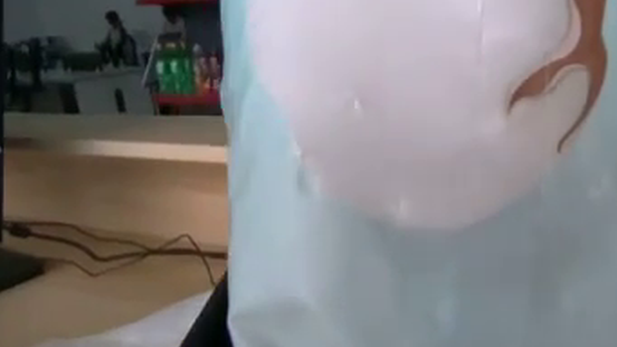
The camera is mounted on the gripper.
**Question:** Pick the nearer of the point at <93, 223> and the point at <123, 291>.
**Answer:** The point at <123, 291>.

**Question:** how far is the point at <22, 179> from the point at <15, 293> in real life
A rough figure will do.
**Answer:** 11 inches.

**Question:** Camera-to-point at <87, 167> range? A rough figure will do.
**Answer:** 36 inches.

